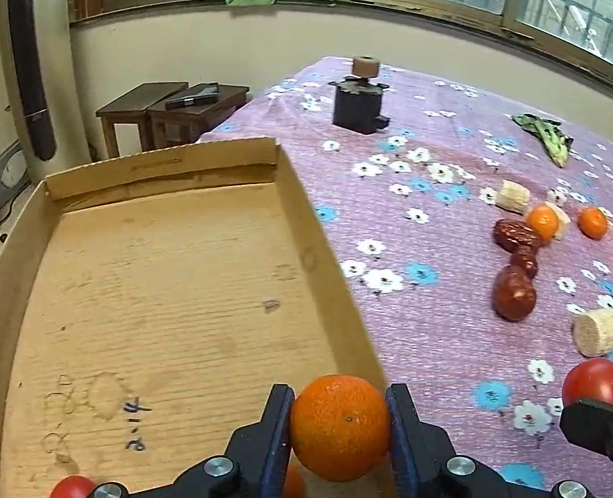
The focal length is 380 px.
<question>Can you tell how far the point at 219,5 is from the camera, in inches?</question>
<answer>The point at 219,5 has a depth from the camera of 50.9 inches.</answer>
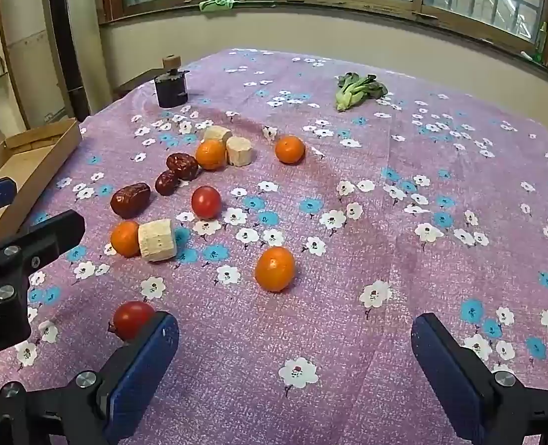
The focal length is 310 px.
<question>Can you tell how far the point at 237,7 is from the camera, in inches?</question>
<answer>The point at 237,7 has a depth from the camera of 50.0 inches.</answer>
